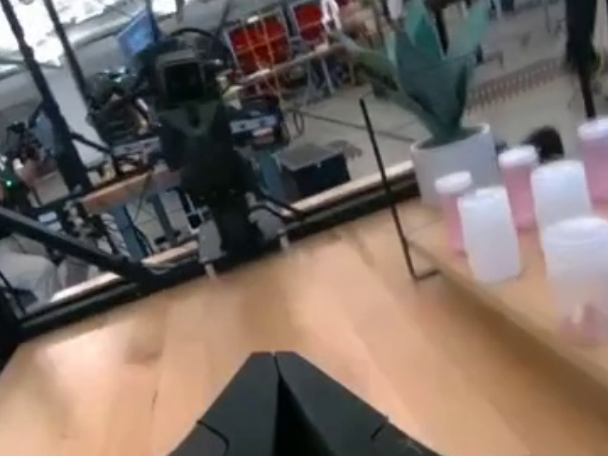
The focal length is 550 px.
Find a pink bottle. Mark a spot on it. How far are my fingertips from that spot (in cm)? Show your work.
Where the fingertips would meet: pixel (283, 369), depth ≈ 10.9 cm
Pink bottle: pixel (598, 132), depth ≈ 41.1 cm
Forward = object depth − fingertip depth = 41.1 − 10.9 = 30.2 cm
Right of the fingertips ≈ 27.0 cm
Down from the fingertips ≈ -12.7 cm
Total distance = √(forward² + right² + down²) = √(30.2² + 27.0² + (-12.7)²) = 42.5 cm
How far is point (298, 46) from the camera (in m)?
4.425
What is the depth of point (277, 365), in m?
0.096
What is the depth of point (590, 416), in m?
0.302
